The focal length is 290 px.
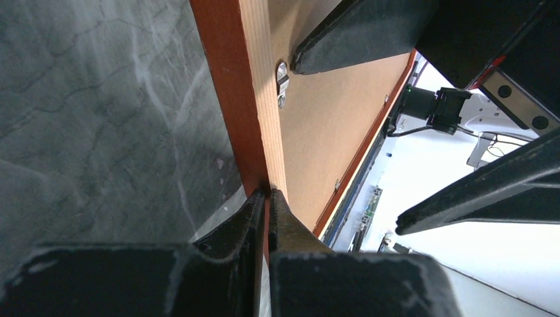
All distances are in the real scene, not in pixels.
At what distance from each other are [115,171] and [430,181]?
1740mm

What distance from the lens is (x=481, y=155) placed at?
949 mm

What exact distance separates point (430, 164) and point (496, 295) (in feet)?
5.314

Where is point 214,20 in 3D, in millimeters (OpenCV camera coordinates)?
(-20, -43, 86)

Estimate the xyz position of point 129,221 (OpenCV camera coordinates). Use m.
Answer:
(-0.050, 0.021, 0.095)

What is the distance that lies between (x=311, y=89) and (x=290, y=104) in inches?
0.98

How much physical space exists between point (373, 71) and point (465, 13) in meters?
0.166

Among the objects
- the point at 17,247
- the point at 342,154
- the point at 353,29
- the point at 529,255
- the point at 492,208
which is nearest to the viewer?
the point at 17,247

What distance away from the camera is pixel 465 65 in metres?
0.138

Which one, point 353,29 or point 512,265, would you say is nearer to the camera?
point 353,29

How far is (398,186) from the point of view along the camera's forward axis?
1741mm

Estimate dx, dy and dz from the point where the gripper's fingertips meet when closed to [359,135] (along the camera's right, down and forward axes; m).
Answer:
(0.103, -0.048, 0.195)

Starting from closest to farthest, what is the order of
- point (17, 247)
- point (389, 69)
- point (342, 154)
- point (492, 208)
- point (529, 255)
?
point (17, 247)
point (492, 208)
point (342, 154)
point (389, 69)
point (529, 255)

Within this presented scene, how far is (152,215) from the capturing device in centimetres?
10.4

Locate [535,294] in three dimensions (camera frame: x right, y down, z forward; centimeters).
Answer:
(192.2, 100.4, 212.2)

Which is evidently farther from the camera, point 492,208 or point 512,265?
point 512,265

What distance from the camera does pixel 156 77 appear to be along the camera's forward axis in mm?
84

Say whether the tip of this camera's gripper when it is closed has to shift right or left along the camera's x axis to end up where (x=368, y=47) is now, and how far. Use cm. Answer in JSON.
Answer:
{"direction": "right", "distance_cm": 5.0}

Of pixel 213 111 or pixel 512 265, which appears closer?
pixel 213 111

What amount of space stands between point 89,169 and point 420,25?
16.0 cm

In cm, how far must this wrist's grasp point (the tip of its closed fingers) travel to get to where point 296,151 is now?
4.5

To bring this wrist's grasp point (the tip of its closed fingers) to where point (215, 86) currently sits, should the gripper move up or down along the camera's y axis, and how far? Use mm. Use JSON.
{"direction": "up", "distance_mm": 45}

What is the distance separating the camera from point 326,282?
0.102 feet

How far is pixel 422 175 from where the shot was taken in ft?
5.095

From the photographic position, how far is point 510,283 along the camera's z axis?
217.1 centimetres

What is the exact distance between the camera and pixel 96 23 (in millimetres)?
65
